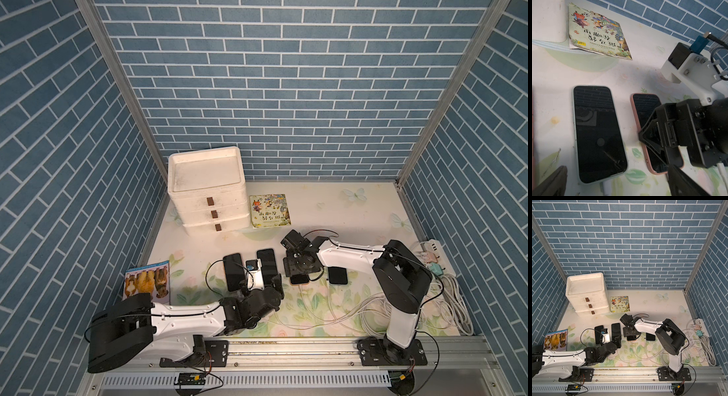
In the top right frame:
Query: From the fingertips, how far forward (along the gripper axis) is the white plug at (607,186)? (in cm)
Result: Approx. 2.3 centimeters
Query: Would the gripper have to move left or right to meet the white plug at (607,186)?
Result: Left
Query: In the gripper frame, where vertically is the white plug at (607,186) compared with the gripper's line of pointing? (in cm)
Result: Down by 7.0 centimeters
